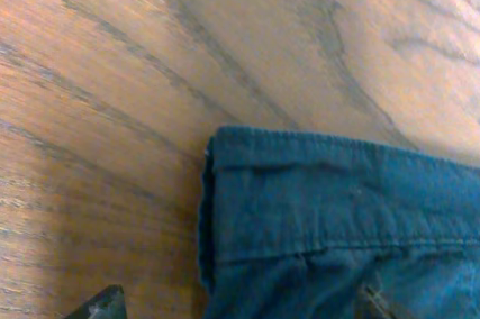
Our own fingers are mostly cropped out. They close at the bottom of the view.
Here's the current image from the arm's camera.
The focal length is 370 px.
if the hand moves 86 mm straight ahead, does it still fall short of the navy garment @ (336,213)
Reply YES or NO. NO
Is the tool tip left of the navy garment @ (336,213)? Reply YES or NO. YES
